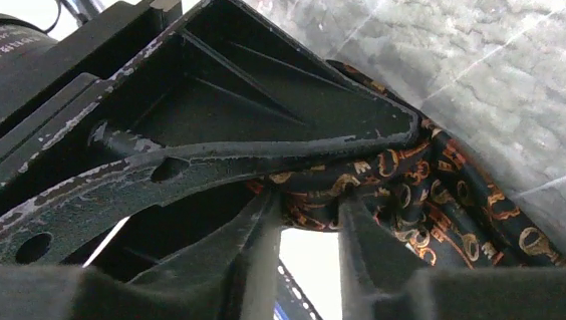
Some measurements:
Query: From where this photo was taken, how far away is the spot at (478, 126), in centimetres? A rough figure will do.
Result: 13 cm.
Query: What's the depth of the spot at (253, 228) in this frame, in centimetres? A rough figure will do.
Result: 10 cm.
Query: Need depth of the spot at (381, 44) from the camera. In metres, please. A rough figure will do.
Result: 0.15 m.
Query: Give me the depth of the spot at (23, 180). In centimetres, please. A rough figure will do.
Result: 10 cm.
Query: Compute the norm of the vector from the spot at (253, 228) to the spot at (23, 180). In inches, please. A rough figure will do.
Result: 2 in.
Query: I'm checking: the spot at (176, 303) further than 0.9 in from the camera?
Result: Yes.
